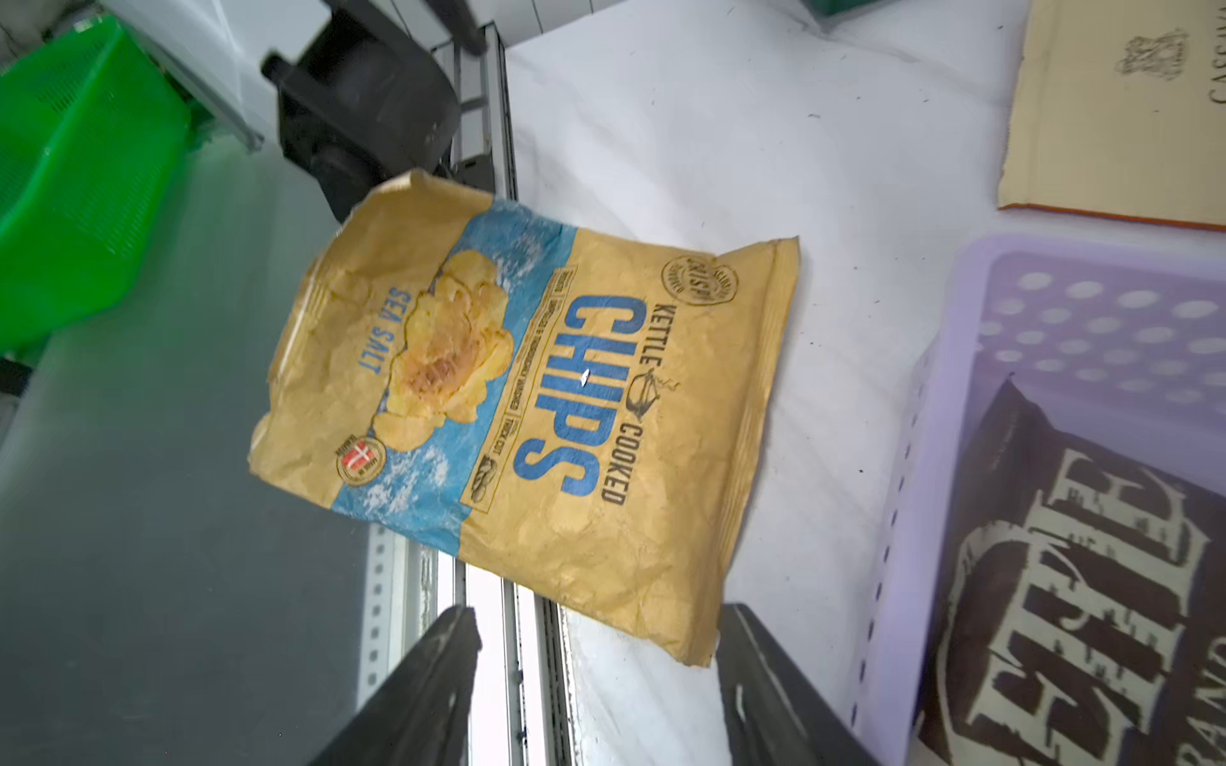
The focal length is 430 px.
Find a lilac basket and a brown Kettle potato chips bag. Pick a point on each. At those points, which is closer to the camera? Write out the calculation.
Lilac basket: pixel (1100, 323), depth ≈ 17.2 cm
Brown Kettle potato chips bag: pixel (521, 376), depth ≈ 25.5 cm
Depths: 17.2 < 25.5
Closer: lilac basket
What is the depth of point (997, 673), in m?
0.151
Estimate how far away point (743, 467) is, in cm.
22.3
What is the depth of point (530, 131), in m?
0.397
